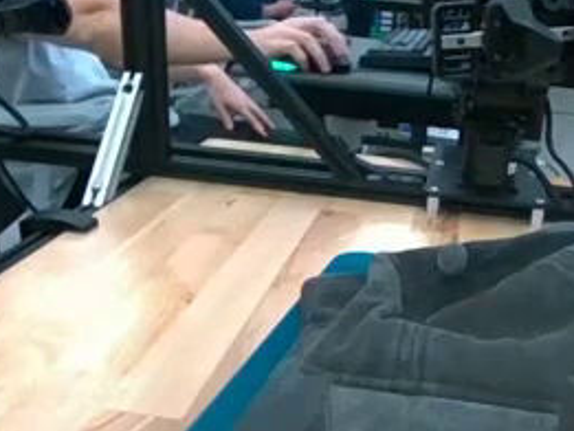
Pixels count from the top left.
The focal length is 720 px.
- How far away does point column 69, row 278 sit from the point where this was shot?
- ~55.5 centimetres
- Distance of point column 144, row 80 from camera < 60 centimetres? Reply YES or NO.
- NO
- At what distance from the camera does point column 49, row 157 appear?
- ~83.3 centimetres
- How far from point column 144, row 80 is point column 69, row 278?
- ~28.2 centimetres
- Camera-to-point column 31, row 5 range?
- ~90.0 centimetres
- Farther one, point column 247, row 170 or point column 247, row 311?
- Point column 247, row 170
